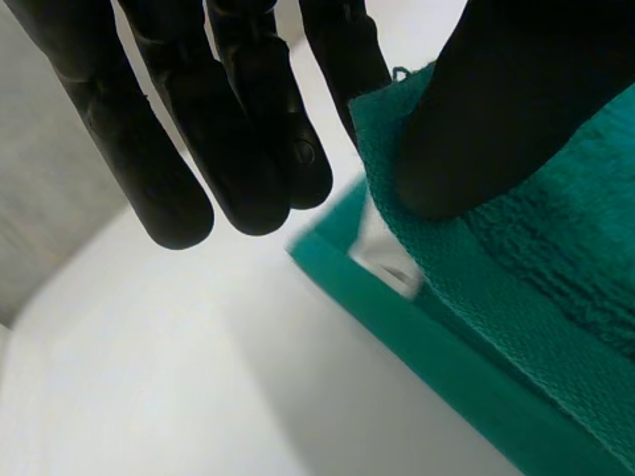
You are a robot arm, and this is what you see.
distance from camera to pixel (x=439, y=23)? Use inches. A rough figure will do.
Approximately 18 inches
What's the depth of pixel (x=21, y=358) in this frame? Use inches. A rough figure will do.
Approximately 18 inches
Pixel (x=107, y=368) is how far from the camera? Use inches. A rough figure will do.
Approximately 15 inches
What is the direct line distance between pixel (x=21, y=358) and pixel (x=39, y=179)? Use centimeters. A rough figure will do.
Approximately 19 centimeters
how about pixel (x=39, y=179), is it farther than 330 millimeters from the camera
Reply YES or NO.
YES
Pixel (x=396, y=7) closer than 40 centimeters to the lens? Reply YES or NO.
NO
